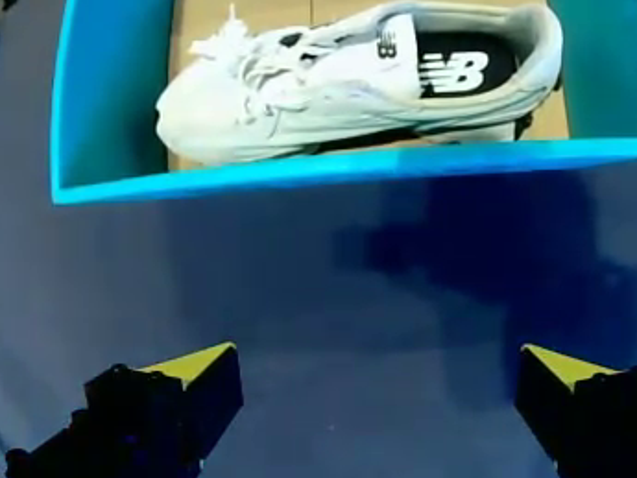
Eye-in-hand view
Distance of point (x=348, y=78) from camera < 9 cm? No
How far off is point (x=408, y=447) from whoever took this picture? 32.9 cm
Depth reading at point (x=484, y=159)? 15.5 cm
What depth would a depth sensor at the camera report for point (x=61, y=253)? 39.6 cm
For this image, is point (x=360, y=406) less than 20 cm away from the camera? No
